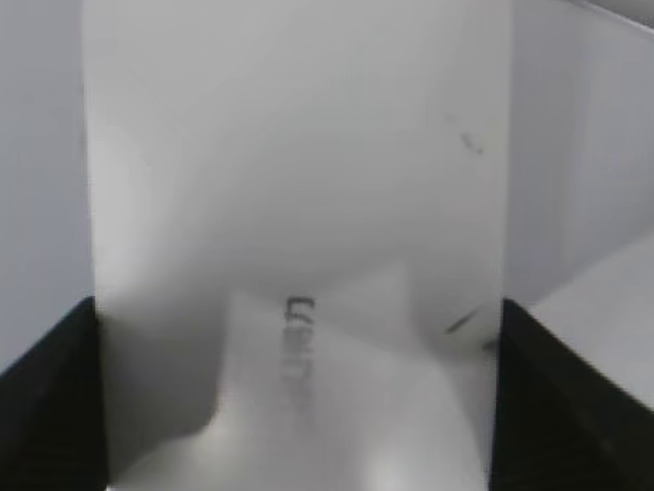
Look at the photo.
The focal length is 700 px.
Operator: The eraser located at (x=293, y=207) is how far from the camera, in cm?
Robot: 9.9 cm
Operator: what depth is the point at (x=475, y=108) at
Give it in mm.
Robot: 97 mm
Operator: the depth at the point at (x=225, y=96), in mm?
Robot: 96 mm
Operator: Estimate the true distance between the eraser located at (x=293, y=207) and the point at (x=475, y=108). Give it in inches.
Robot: 1.1 in
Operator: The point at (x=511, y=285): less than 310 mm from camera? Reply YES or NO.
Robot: YES
